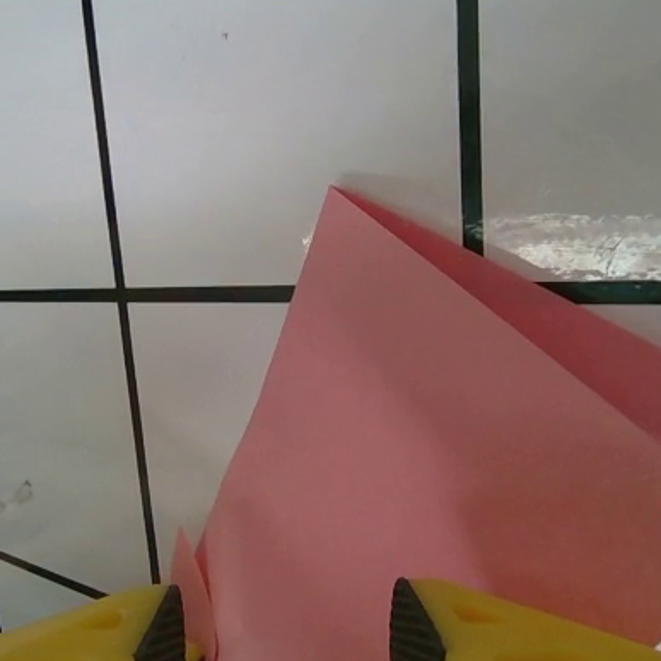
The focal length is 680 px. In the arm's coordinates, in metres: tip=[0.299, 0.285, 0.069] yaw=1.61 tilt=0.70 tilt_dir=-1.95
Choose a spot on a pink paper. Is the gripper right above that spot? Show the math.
Pink paper: at (419, 444)
Where the gripper would land: (446, 497)
Offset right in the image ≈ -0.007 m
Offset up in the image ≈ 0.009 m
Image right, in the arm's axes = (cos(yaw), sin(yaw)) = (cos(1.61), sin(1.61)) = (-0.039, 0.999)
Image up, in the arm's axes = (-sin(yaw), cos(yaw)) = (-0.999, -0.039)
Move = offset right × image right + offset up × image up = -0.007 × (-0.039, 0.999) + 0.009 × (-0.999, -0.039) = (-0.009, -0.007) m
New position = tip + move = (0.299, 0.285) + (-0.009, -0.007) = (0.290, 0.278) m
Distance to move = √((-0.009)² + (-0.007)²) = 0.011 m
Lined up (within 0.02 m)? 0.011 < 0.02, so yes
